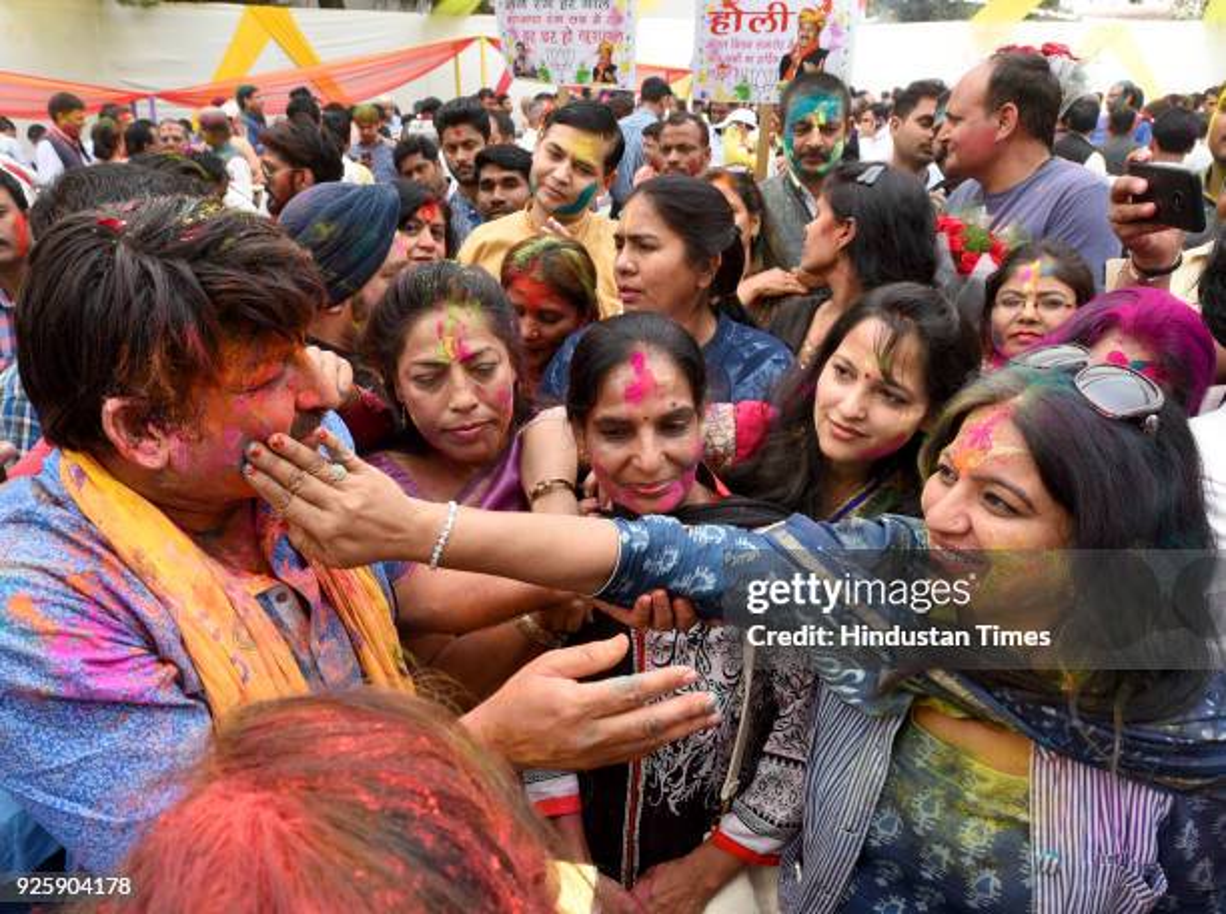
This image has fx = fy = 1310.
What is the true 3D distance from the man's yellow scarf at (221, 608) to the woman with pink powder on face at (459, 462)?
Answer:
0.49m
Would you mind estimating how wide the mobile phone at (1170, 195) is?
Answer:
0.08m
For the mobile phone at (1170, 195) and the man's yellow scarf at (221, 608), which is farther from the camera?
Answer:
the mobile phone
